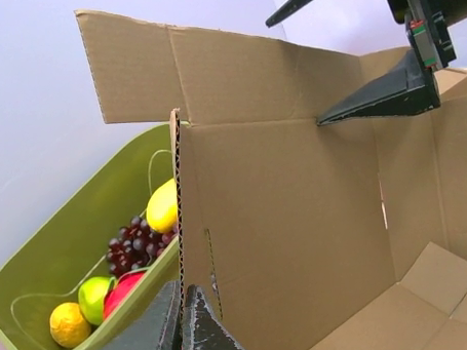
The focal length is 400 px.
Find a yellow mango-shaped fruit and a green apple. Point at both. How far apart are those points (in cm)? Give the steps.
Yellow mango-shaped fruit: pixel (163, 207), depth: about 56.6 cm
Green apple: pixel (94, 287), depth: about 54.5 cm
Difference in the image plane: about 14.3 cm
Depth difference = 56.6 - 54.5 = 2.1 cm
Total distance = sqrt(difference in the image plane^2 + depth difference^2) = sqrt(14.3^2 + 2.1^2) = 14.5 cm
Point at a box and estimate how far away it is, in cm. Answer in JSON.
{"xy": [332, 285], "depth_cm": 32.2}
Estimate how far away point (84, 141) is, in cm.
62.7
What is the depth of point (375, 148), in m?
0.364
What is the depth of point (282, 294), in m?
0.281
